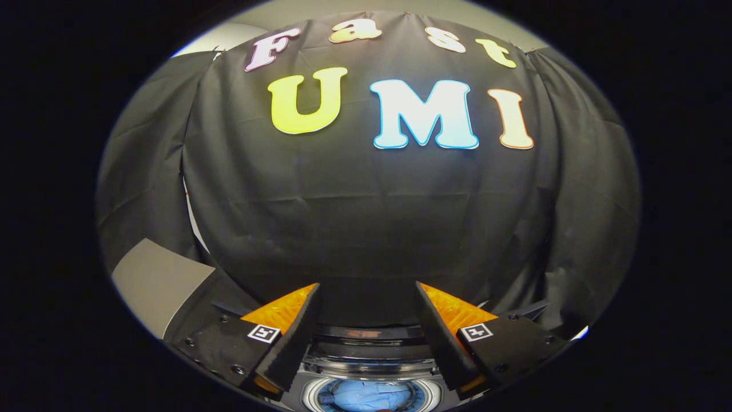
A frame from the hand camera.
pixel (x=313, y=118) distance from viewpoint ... 557 millimeters
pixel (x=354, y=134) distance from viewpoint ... 571 millimeters
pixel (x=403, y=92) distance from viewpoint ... 493 millimeters
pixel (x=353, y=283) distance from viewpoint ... 778 millimeters
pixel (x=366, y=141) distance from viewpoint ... 575 millimeters
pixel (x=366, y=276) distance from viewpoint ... 759 millimeters
